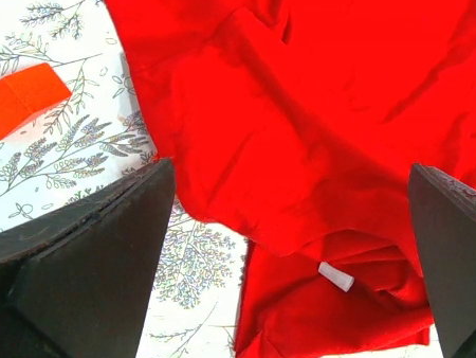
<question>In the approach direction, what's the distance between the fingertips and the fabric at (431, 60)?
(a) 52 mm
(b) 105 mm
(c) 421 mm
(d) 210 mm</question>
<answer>d</answer>
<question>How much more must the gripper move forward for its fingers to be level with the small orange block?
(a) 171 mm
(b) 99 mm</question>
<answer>b</answer>
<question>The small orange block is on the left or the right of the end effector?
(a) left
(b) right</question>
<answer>a</answer>
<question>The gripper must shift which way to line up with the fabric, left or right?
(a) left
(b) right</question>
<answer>b</answer>
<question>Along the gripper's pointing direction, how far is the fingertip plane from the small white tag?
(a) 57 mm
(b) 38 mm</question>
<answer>b</answer>
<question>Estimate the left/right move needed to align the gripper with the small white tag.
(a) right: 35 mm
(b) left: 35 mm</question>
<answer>a</answer>
